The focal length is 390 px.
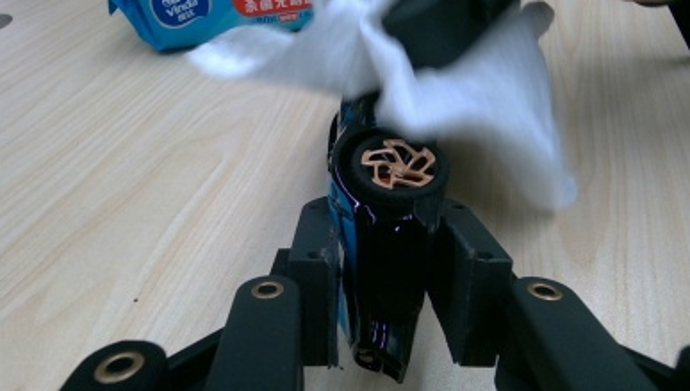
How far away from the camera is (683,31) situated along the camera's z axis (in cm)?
25.0

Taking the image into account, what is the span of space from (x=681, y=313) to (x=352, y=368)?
110mm

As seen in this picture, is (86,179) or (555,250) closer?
(555,250)

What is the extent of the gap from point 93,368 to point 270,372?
0.083ft

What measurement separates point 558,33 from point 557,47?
2.0 cm

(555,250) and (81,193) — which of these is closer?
(555,250)

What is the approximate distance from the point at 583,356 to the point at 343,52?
0.073 meters

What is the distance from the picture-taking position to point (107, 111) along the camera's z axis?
0.226 meters

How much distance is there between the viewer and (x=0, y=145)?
0.210 meters

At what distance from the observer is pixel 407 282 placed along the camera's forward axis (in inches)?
3.06

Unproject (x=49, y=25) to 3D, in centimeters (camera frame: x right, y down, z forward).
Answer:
(-23.8, -13.6, 31.3)

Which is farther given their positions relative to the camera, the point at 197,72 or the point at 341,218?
the point at 197,72

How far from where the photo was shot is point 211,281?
0.475 ft

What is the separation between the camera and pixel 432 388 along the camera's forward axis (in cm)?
11.5

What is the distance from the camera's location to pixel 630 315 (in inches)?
4.93

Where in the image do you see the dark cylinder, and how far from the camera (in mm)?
(384,247), 75 mm

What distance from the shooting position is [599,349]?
0.054 m

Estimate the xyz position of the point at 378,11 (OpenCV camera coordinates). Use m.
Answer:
(0.008, -0.041, 0.087)
